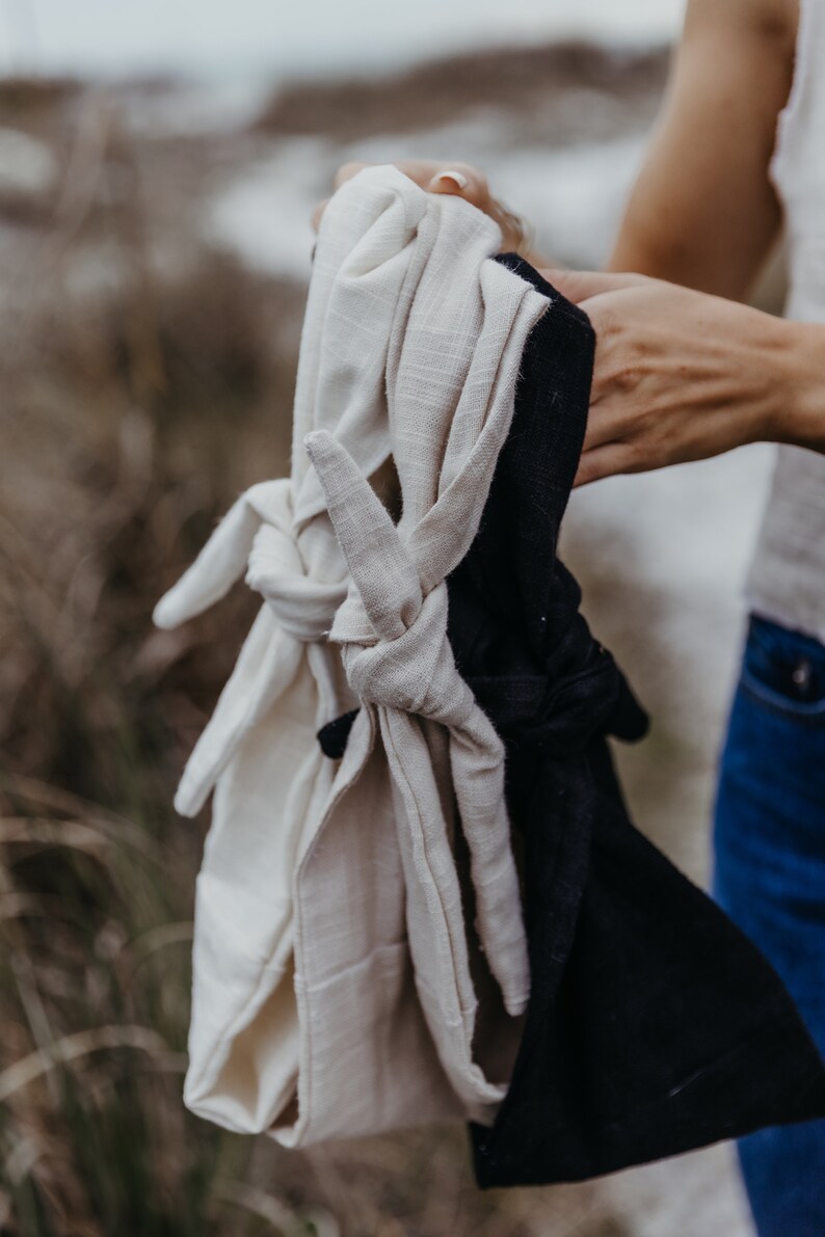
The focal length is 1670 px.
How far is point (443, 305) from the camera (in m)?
0.790
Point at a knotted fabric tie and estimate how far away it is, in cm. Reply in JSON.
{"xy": [424, 688], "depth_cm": 76.8}
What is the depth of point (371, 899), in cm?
88.5
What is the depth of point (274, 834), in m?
0.902
